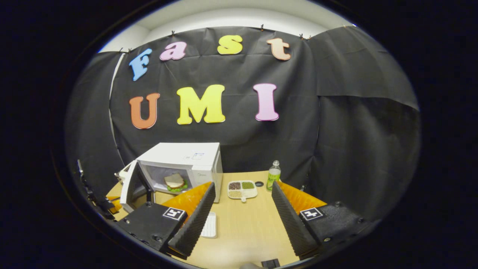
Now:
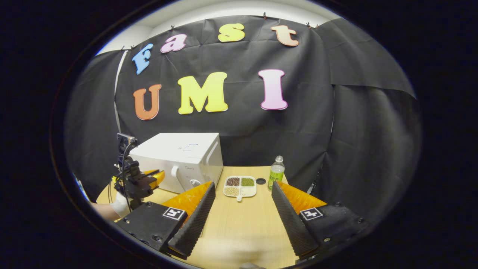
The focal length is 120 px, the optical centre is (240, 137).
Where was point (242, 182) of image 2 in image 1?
[243, 185]
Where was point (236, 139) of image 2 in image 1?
[233, 148]
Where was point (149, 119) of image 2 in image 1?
[146, 128]
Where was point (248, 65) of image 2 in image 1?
[245, 78]
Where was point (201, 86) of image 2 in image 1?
[199, 97]
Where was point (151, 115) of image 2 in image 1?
[148, 124]
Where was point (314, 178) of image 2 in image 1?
[304, 180]
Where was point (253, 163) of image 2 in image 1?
[248, 169]
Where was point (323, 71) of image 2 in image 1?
[311, 84]
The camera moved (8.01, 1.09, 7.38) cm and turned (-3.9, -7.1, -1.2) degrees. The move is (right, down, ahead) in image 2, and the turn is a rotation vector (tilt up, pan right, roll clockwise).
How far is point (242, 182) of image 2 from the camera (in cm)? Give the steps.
Match in image 1: (243, 185)
Lens distortion: too large to triangulate
Estimated depth ≈ 57.6 cm
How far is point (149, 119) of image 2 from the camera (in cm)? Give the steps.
Match in image 1: (146, 128)
Lens distortion: too large to triangulate
Estimated depth ≈ 77.3 cm
